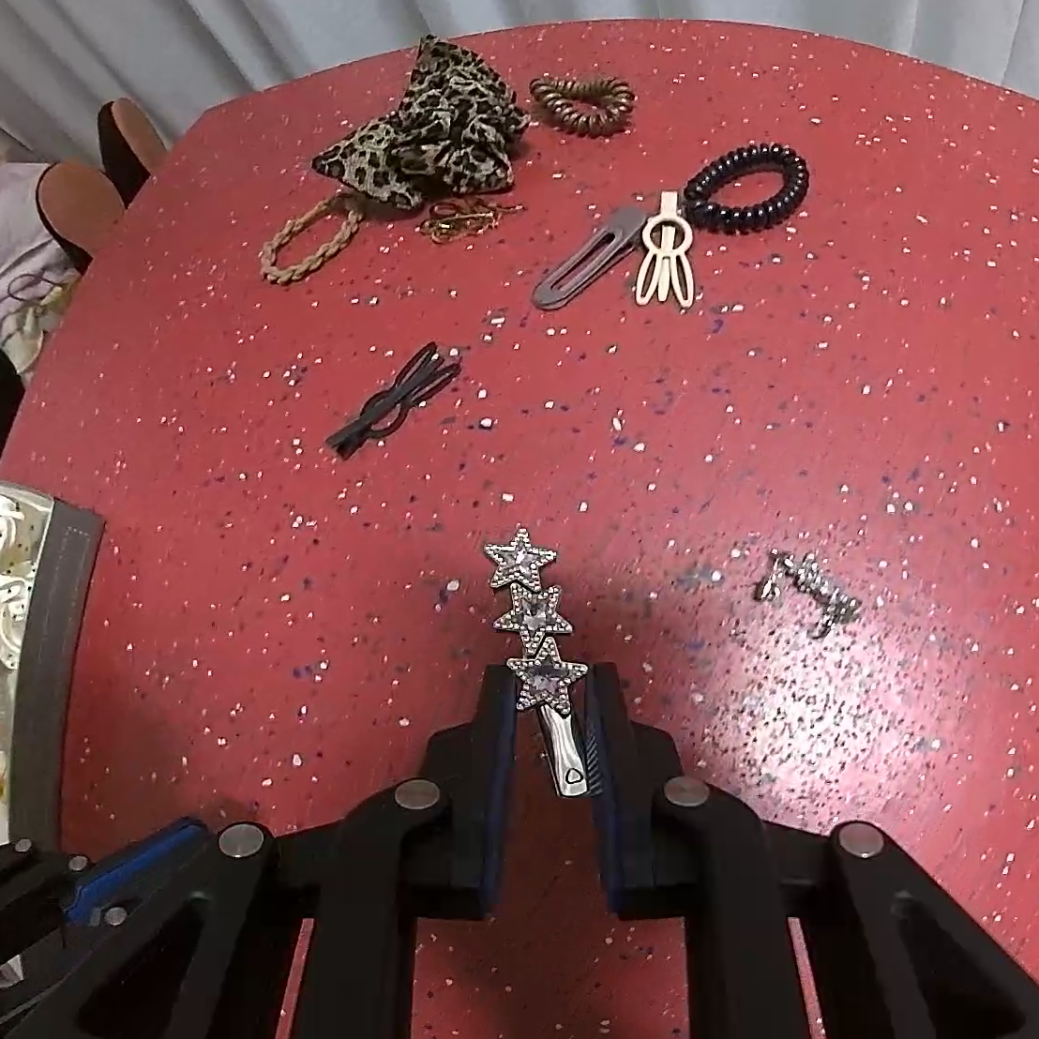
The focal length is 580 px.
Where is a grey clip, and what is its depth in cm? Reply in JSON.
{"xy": [615, 239], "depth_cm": 20.4}
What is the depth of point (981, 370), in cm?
16.3
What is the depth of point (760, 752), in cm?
15.2
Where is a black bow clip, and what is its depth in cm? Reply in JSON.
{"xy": [428, 370], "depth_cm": 21.0}
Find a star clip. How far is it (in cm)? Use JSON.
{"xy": [537, 620], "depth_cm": 13.5}
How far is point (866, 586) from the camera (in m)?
0.156
